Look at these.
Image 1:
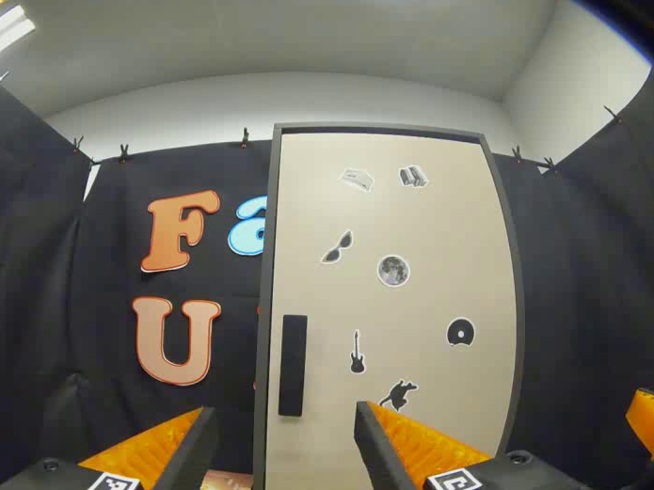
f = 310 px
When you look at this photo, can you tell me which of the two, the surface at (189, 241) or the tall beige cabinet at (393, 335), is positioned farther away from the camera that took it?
The surface at (189, 241).
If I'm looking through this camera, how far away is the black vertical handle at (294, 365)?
Around 34.5cm.
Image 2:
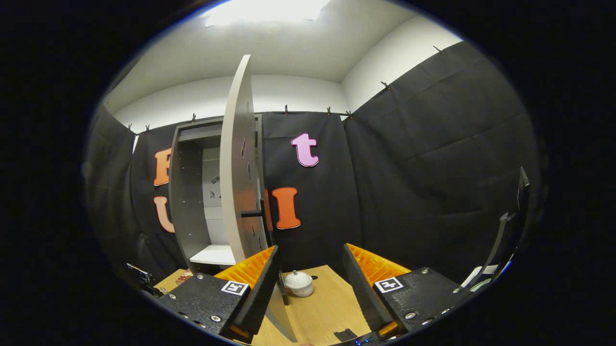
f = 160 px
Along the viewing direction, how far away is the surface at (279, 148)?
Around 79.2cm.
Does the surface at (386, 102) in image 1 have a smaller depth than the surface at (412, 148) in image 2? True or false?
False.
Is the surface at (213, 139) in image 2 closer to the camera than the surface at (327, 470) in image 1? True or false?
False.
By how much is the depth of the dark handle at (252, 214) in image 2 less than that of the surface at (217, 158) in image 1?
97.8cm.
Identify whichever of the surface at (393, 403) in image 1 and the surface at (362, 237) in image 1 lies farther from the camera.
The surface at (362, 237) in image 1.
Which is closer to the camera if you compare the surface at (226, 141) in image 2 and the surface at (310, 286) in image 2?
The surface at (226, 141) in image 2.
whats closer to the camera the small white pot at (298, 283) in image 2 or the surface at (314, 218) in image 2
The small white pot at (298, 283) in image 2.
